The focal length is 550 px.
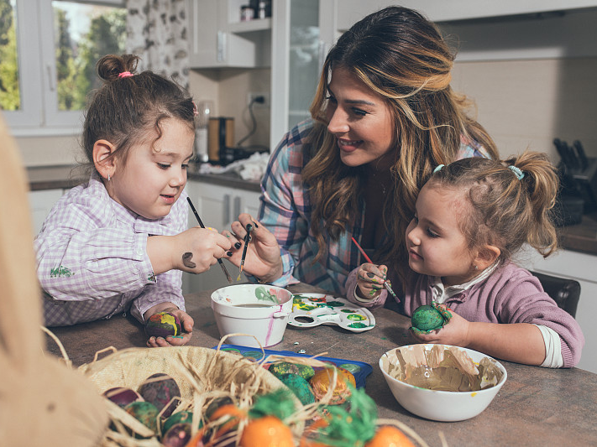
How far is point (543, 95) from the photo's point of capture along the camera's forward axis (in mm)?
2582

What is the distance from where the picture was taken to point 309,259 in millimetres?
1784

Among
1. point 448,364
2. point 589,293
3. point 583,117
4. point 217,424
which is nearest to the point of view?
point 217,424

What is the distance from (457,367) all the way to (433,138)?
724mm

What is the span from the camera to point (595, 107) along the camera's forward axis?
243cm

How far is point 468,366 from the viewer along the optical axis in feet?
3.00

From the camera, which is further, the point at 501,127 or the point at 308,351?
the point at 501,127

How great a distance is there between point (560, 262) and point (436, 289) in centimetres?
98

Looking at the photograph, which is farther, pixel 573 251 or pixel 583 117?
pixel 583 117

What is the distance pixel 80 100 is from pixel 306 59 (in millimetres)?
1642

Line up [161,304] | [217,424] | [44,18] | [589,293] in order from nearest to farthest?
[217,424]
[161,304]
[589,293]
[44,18]

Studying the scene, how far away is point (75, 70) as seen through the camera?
3.72m

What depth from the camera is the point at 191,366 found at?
0.81 meters

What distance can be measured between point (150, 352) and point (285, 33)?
2.74m

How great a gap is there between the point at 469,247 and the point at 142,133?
795 mm

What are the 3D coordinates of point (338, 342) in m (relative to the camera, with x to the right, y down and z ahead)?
(0.08, 0.23, 1.09)

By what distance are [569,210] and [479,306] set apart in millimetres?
1131

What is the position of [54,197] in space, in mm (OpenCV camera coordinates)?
(-1325, -141, 2973)

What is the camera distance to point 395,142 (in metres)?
1.53

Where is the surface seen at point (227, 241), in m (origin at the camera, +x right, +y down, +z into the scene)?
(-0.15, 0.04, 1.16)

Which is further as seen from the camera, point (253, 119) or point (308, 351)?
point (253, 119)

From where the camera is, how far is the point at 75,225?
3.85 feet

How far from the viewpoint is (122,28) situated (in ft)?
12.7
